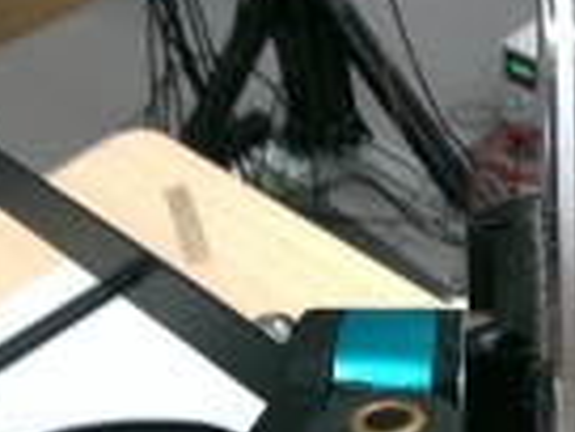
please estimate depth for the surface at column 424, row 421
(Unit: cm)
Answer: Depth: 6.6 centimeters.
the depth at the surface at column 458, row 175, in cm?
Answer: Its depth is about 130.0 centimeters.
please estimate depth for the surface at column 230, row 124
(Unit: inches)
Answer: 53.5 inches.
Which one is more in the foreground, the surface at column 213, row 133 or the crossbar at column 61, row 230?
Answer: It looks like the crossbar at column 61, row 230 is nearer.
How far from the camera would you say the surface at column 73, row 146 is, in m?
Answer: I'd say 1.638 meters.
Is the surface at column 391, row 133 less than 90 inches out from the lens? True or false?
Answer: True
